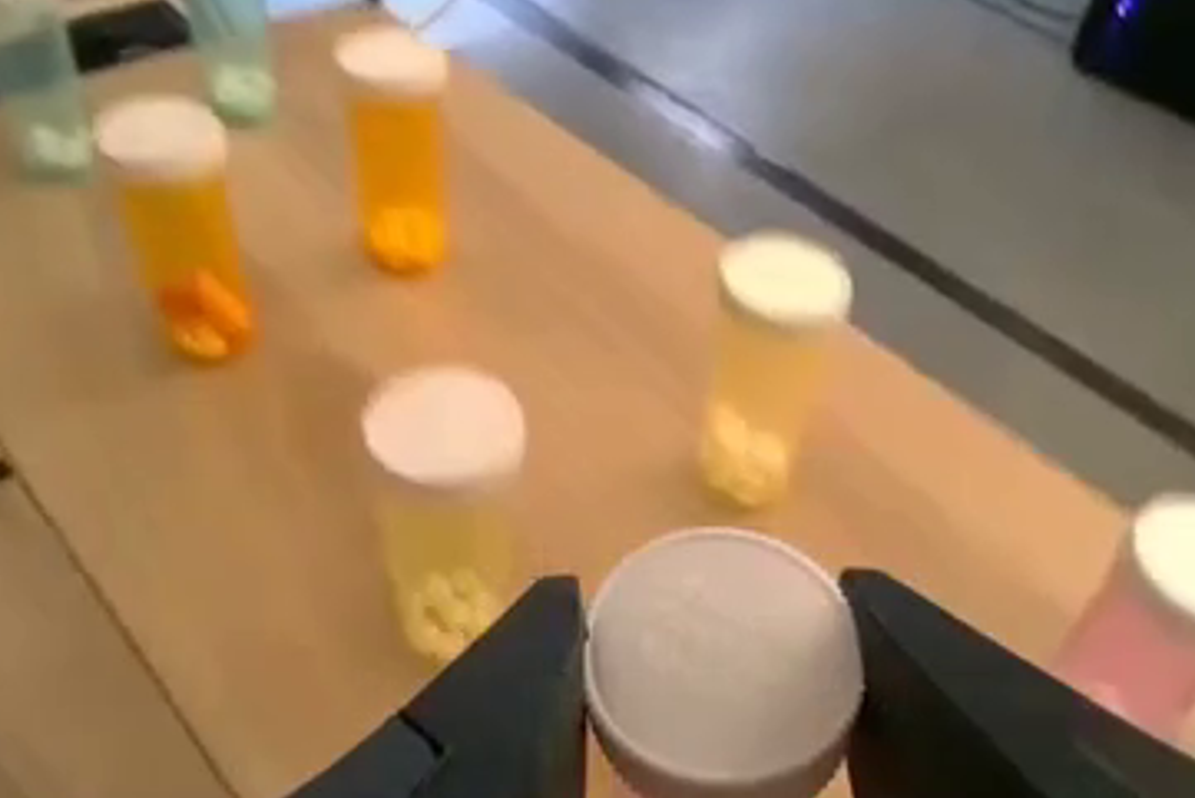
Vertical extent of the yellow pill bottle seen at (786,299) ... 6.6 centimetres
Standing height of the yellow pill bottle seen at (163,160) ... 6.3 centimetres
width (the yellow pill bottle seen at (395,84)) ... 2.3 centimetres
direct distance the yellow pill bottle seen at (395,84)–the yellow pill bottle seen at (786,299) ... 11.6 centimetres
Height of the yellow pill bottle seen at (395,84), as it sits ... 6.4 centimetres
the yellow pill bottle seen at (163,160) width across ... 2.3 centimetres
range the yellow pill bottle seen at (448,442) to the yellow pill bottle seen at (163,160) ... 10.4 centimetres
